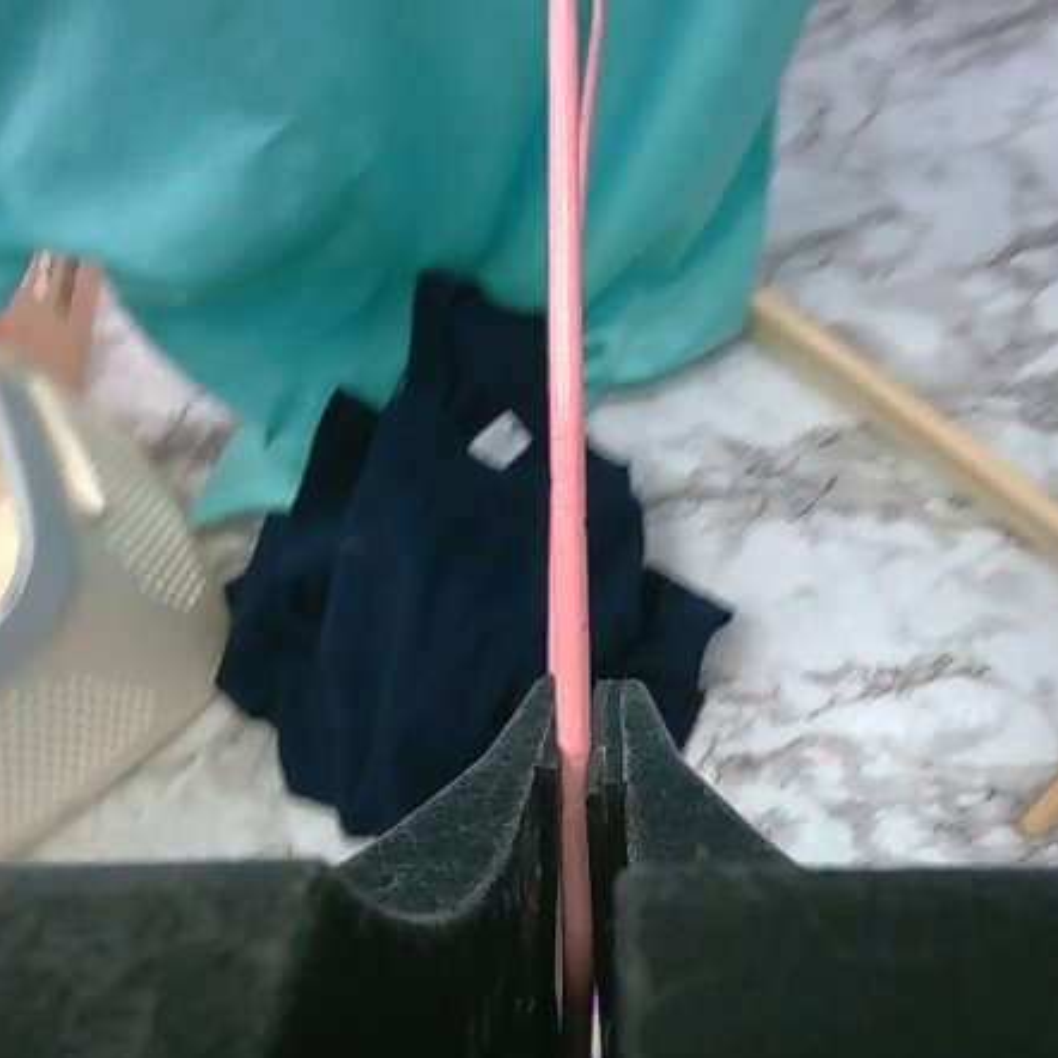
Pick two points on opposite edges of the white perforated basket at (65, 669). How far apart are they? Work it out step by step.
True size ≈ 28.2 cm
Edge pixels: (44, 381), (44, 834)
Size in the image = 834 - 381 = 453 px
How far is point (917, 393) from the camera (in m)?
0.582
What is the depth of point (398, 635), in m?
0.482
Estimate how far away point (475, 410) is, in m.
0.581
